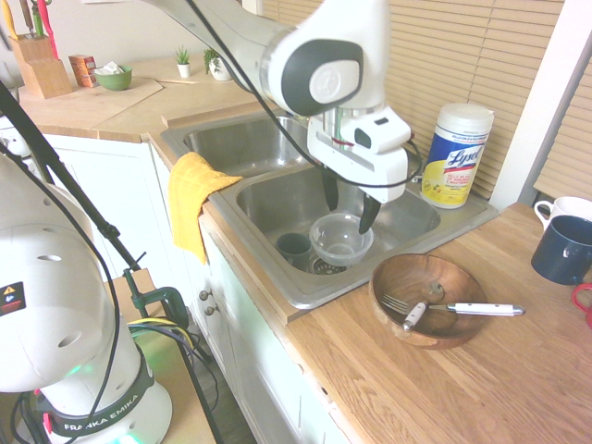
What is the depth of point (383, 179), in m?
0.482
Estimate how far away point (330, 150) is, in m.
0.571
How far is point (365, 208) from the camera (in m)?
0.563
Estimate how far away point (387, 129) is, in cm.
46.4
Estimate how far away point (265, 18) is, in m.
0.450
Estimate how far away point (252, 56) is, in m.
0.425
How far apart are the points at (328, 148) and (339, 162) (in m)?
0.031
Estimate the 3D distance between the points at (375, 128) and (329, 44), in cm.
12.4
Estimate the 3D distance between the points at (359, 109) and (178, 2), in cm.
24.0
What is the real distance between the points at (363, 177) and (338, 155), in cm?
6.0
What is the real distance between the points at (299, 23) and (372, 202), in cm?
26.6
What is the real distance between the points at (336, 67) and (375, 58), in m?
0.071
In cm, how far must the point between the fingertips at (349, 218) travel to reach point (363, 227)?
5.3
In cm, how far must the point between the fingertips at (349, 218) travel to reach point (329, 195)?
5.4
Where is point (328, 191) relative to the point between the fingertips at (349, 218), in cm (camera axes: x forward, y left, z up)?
0.1, 3.6, 4.9
